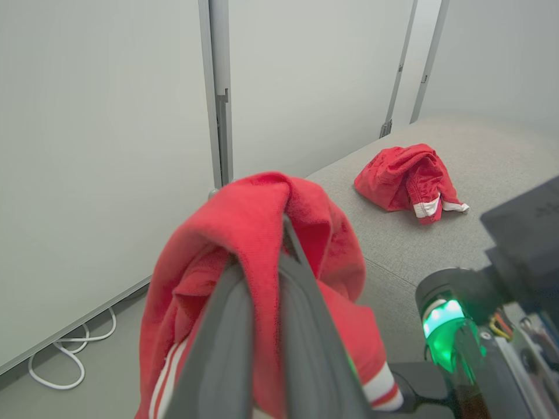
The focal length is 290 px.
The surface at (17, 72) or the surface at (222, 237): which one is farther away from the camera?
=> Comparing the surface at (17, 72) with the surface at (222, 237), the object at greater depth is the surface at (17, 72).
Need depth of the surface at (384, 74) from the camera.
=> The surface at (384, 74) is at a depth of 127.3 centimeters.
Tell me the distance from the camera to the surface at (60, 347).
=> From the lens, the surface at (60, 347) is about 63.4 centimeters away.
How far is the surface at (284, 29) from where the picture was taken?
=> The z-distance from the camera to the surface at (284, 29) is 74.4 centimeters.
